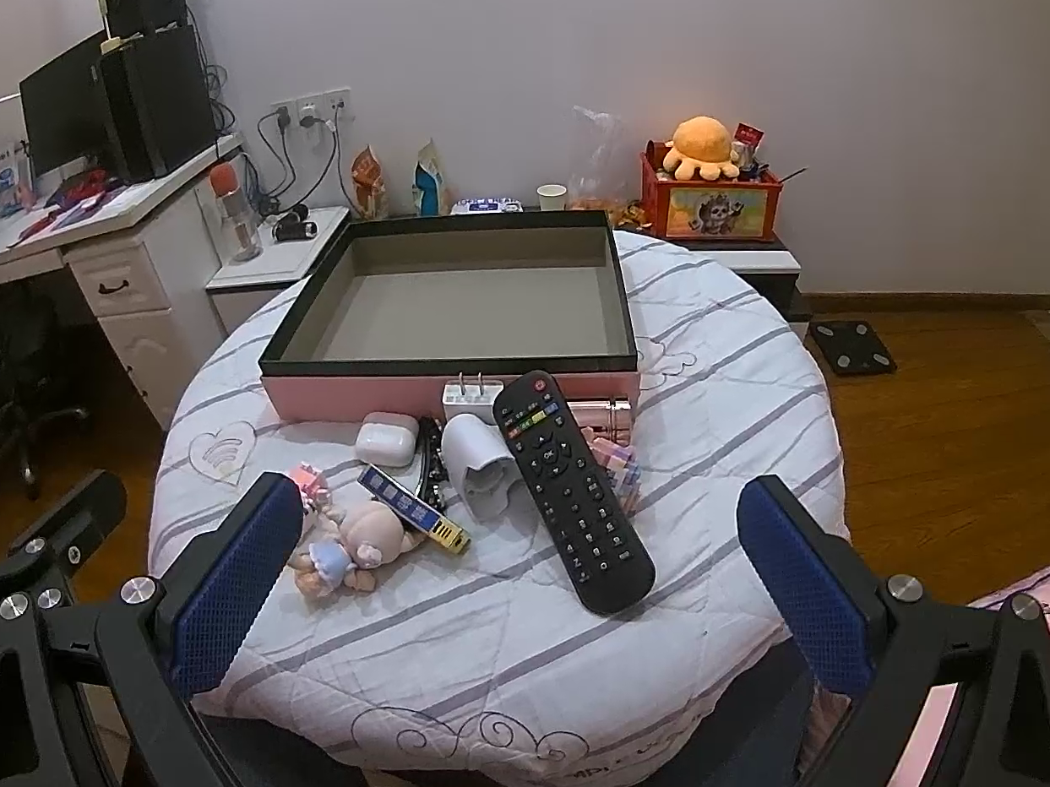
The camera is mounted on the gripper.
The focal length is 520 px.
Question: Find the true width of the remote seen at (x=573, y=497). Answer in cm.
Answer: I'd say 4.4 centimetres.

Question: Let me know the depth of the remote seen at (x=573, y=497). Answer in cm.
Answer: The depth is 27.9 centimetres.

